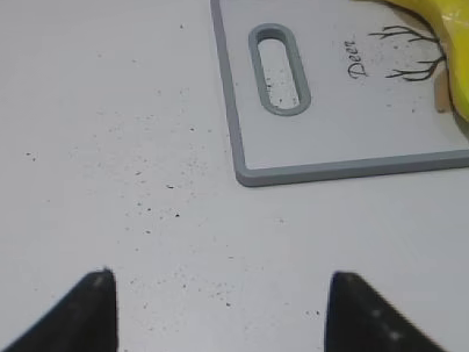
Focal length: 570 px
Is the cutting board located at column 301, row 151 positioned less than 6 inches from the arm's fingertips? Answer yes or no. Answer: No
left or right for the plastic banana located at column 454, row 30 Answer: Hmm, right.
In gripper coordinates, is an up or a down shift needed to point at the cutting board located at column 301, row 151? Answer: Go down.
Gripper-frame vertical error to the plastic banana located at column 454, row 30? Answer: Go 0.5 inches up.
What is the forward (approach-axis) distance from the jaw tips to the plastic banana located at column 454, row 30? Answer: 14.1 inches or so.
